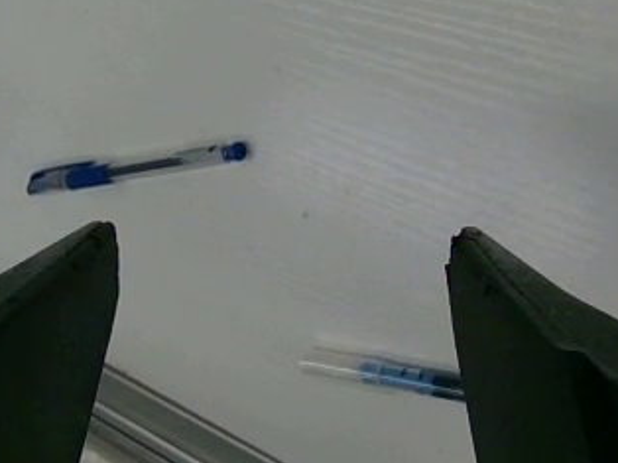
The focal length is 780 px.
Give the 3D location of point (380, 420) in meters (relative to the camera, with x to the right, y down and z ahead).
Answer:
(0.031, 0.081, 0.347)

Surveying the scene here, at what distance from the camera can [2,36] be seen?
392 millimetres

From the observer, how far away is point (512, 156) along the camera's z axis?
0.880ft

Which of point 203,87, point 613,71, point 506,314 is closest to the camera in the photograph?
point 506,314

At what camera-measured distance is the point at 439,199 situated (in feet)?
0.951

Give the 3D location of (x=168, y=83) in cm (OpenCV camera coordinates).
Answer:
(-6.3, -6.6, 34.2)

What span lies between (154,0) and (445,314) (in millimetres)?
180

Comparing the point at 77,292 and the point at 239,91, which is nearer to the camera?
the point at 77,292

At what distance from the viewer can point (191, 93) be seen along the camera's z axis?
336 millimetres

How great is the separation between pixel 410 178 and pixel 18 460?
21.0 centimetres

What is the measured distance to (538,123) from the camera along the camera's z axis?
0.259 metres

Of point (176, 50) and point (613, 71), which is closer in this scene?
point (613, 71)

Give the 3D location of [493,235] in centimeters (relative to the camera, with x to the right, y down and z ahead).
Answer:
(6.7, 0.1, 28.4)

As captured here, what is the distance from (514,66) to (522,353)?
0.178 meters

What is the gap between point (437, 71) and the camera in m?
0.271

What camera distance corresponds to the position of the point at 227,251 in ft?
1.180

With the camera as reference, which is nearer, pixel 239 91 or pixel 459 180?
pixel 459 180

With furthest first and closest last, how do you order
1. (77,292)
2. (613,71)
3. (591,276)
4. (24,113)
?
1. (24,113)
2. (591,276)
3. (613,71)
4. (77,292)

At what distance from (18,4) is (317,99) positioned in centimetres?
17.8

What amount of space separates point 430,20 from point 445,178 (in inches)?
2.29

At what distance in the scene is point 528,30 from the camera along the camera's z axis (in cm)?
24.8

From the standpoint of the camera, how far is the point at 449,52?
26.6 centimetres

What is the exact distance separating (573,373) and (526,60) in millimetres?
191
